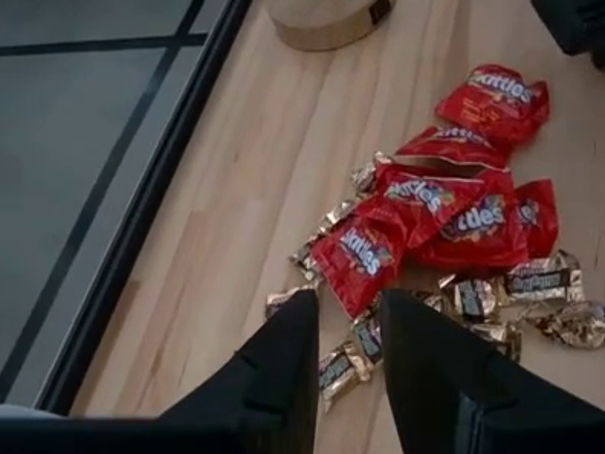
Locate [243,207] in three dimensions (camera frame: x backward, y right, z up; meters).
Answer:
(-0.455, -0.054, 0.018)

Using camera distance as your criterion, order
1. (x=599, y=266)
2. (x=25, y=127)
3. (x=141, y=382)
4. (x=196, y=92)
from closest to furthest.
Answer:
(x=599, y=266)
(x=141, y=382)
(x=196, y=92)
(x=25, y=127)

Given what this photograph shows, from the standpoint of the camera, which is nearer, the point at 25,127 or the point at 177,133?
the point at 177,133

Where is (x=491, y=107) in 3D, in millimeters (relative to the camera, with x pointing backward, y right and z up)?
(-405, 154, 98)

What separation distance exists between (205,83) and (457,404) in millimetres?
527

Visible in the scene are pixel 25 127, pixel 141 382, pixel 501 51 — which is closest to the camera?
pixel 141 382

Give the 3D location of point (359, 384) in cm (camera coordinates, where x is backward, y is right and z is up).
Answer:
(-34.7, 4.0, -11.0)

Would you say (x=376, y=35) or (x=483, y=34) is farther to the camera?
(x=376, y=35)

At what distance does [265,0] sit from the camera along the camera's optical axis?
0.544 metres

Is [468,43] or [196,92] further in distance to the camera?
[196,92]

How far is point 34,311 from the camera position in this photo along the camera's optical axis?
1.620 meters

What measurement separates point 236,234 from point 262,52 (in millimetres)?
230

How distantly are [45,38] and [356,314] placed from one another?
2.691 m

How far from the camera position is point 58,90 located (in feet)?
7.187

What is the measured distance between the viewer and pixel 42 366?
1505 mm

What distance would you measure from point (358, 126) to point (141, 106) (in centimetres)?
169.4

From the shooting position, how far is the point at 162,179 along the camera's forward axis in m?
0.491

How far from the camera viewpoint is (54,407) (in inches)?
15.62

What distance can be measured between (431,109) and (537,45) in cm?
11.0

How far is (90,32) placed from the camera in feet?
7.675

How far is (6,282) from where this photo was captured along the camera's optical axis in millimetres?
1727

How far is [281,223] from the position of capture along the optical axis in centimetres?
43.3

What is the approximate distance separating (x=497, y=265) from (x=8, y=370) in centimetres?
165.5
